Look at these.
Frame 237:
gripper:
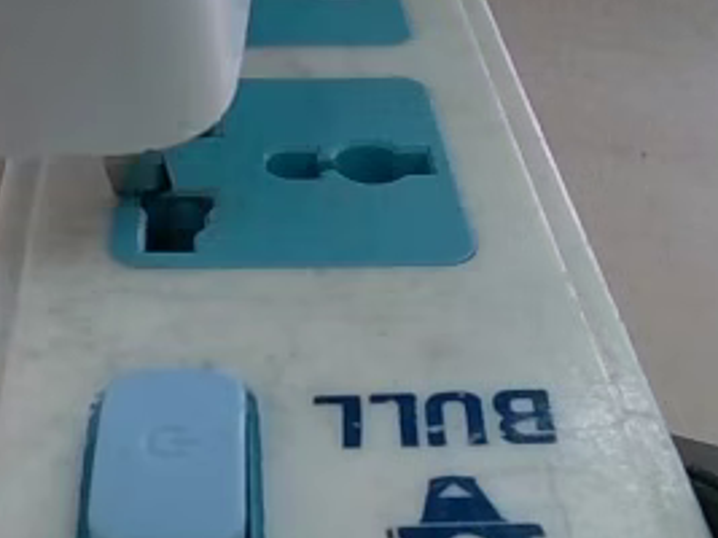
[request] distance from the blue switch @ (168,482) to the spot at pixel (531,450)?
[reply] I'd say 2.7 centimeters.
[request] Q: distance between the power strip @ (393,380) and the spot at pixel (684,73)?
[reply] Straight line: 13.3 centimeters.
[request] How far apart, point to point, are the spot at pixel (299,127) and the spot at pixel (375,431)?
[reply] approx 4.4 centimeters
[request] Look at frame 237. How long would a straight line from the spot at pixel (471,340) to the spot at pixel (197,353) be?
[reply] Looks like 2.3 centimeters.
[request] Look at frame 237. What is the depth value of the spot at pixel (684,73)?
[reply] 20.0 centimeters, roughly.
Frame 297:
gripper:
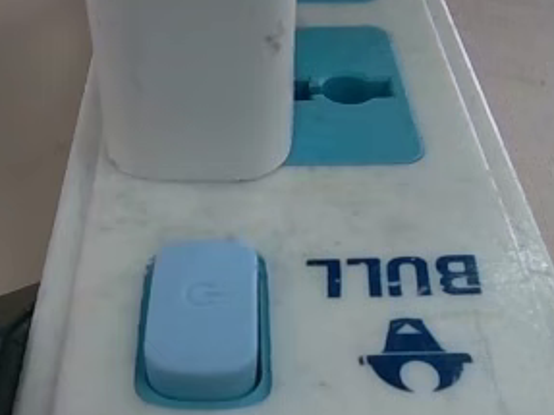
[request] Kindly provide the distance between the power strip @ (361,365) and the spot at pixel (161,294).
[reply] Roughly 2.1 centimeters.
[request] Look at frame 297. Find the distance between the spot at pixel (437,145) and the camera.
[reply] It's roughly 10.1 centimeters from the lens.
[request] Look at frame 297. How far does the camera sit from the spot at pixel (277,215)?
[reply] Somewhere near 8.9 centimeters.
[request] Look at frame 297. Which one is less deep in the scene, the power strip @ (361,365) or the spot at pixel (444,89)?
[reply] The power strip @ (361,365), it seems.
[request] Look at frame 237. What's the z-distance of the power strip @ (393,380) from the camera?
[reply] Roughly 8.5 centimeters from the viewpoint.
